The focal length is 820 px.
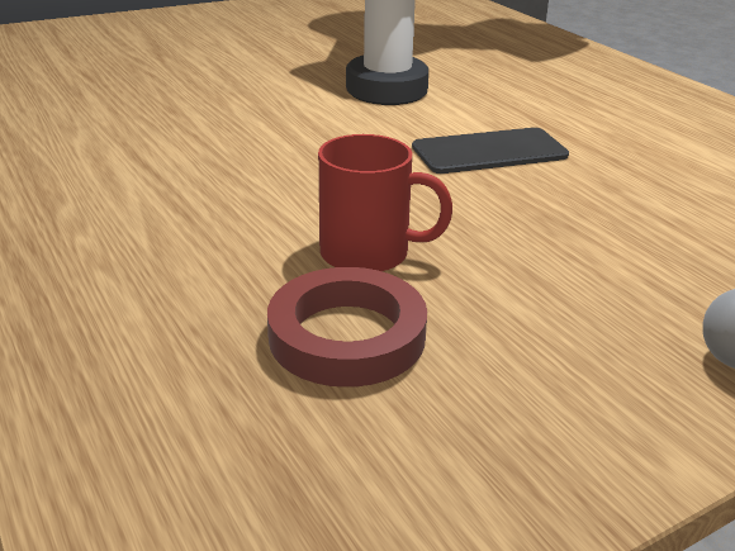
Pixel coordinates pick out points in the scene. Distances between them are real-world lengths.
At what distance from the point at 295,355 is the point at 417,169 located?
352 millimetres

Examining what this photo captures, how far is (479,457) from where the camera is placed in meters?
0.507

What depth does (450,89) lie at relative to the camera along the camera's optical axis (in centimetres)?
106.0

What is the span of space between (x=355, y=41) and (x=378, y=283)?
2.291ft

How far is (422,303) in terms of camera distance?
1.983 ft

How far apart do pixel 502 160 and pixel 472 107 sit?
17.4 cm

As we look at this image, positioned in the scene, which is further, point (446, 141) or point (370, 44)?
point (370, 44)

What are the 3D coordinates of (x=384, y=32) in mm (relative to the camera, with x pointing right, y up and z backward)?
(20, 290, -977)

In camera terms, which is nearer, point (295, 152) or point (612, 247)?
point (612, 247)

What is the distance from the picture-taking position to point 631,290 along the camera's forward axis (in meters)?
0.667

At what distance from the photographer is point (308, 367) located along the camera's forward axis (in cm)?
56.0

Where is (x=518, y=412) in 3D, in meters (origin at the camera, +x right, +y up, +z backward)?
(0.100, -0.090, -0.542)

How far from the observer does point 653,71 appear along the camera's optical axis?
114.2cm

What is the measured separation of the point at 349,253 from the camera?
675 millimetres

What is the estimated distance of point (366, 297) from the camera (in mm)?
633

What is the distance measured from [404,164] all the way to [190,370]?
228mm
